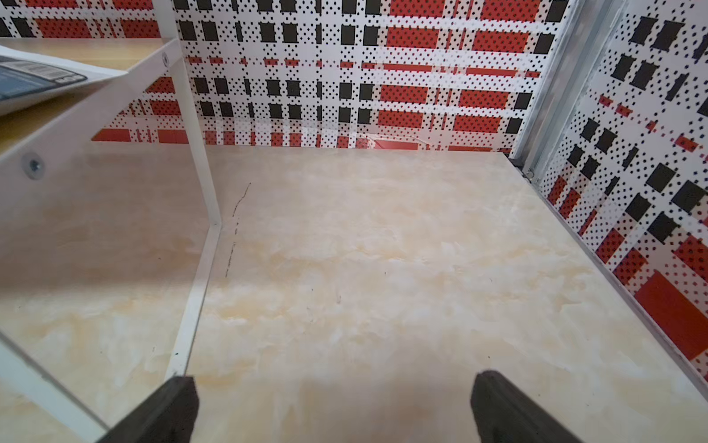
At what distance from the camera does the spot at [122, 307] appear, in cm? 23.0 centimetres
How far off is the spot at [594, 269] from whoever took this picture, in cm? 30.6 centimetres
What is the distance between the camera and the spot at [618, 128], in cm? 36.6 centimetres
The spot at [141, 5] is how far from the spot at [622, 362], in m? 0.619 metres
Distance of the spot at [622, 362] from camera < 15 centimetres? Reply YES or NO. NO
